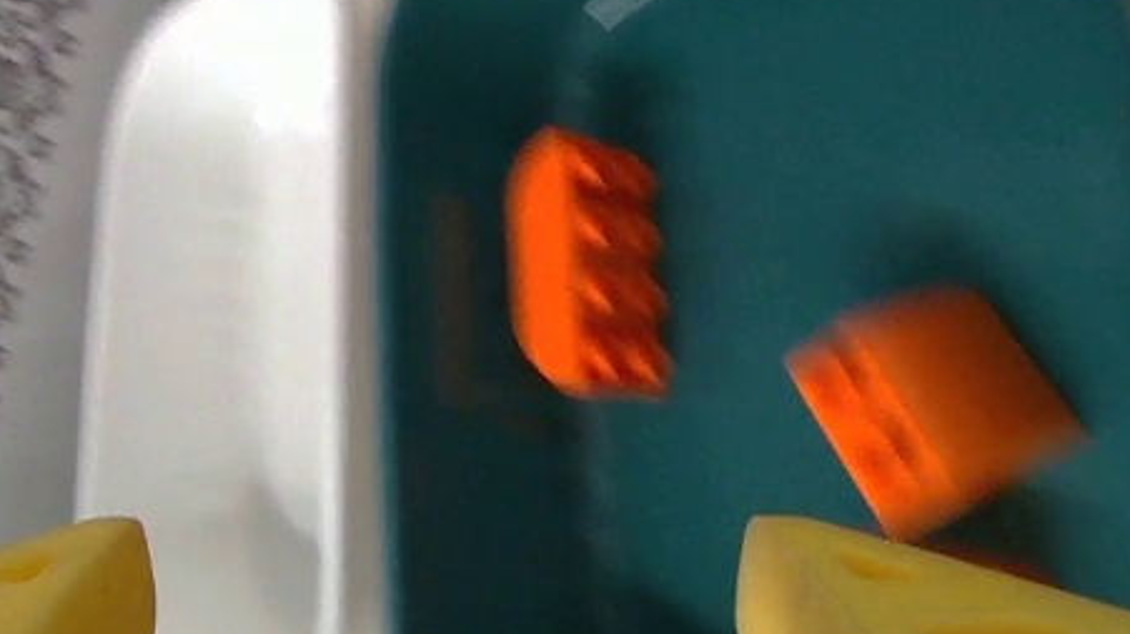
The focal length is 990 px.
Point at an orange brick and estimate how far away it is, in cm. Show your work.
Location: (930, 402)
Edges: (839, 455), (1015, 344)
Span in pixels = √((1015 − 839)² + (455 − 344)²) = 208 px
Physical span ≈ 3.9 cm
Depth = focal length × physical span ÷ span in pixels = 990 × 3.9 ÷ 208 = 18.6 cm
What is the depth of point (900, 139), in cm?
21.2
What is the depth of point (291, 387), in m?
0.380
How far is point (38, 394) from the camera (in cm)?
56.7
